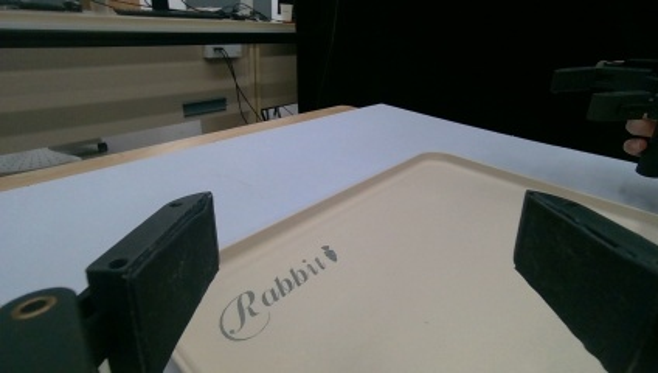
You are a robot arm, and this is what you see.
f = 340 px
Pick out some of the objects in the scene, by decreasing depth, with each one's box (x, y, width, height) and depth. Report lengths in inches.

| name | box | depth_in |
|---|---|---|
| white power outlet | [203, 45, 39, 14] | 56.7 |
| beige tray | [174, 154, 484, 219] | 9.8 |

